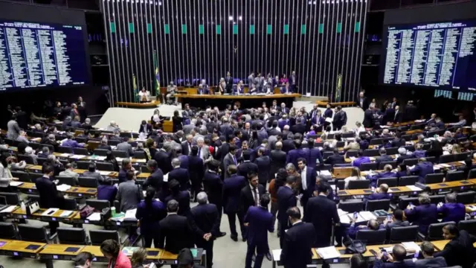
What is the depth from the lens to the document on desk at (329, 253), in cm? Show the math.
Opposite edges: (318, 254), (339, 251)
Real size parallel to the image plane ≈ 27.4 cm
Size in the image = √((339 - 318)² + (254 - 251)²) = 21 px
Focal length ≈ 340 px
Depth = focal length · real size / size in the image = 340 · 27.4 / 21 = 443.6 cm
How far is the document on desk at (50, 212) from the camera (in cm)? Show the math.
Opposite edges: (41, 215), (58, 208)
Real size parallel to the image plane ≈ 30.1 cm
Size in the image = √((58 - 41)² + (215 - 208)²) = 18 px
Depth = focal length · real size / size in the image = 340 · 30.1 / 18 = 568.6 cm
